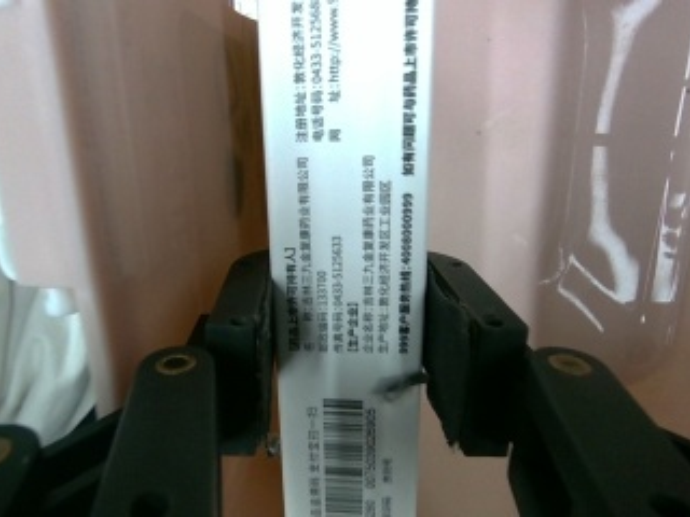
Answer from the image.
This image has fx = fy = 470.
Q1. Would you say point x=296, y=278 or point x=201, y=427 is farther from the camera?
A1. point x=296, y=278

Q2. For this image, determine the depth of point x=537, y=201.
A2. around 17.6 centimetres

Q3. Distance from camera to point x=665, y=322 minus distance to point x=406, y=233: what is it?
A3. around 10.5 centimetres

Q4. Need the camera-distance difference: point x=576, y=134 minus point x=520, y=341.
A4. around 9.4 centimetres

Q5. In the actual world, the narrow white carton at pixel x=343, y=214 is how far from point x=665, y=322?
A5. around 16.3 centimetres

